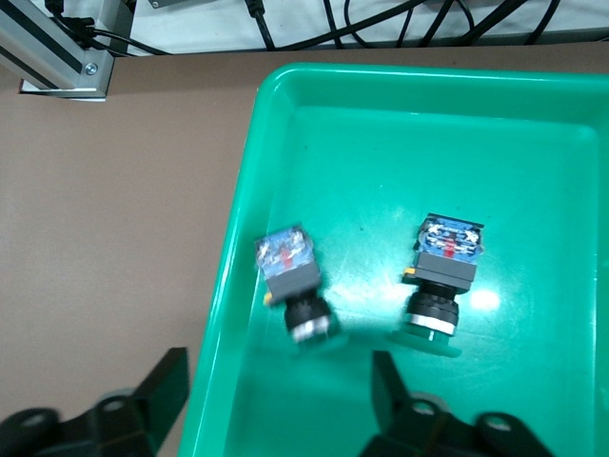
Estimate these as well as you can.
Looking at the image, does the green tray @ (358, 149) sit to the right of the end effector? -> Yes
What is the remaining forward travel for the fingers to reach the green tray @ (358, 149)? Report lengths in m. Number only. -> 0.119
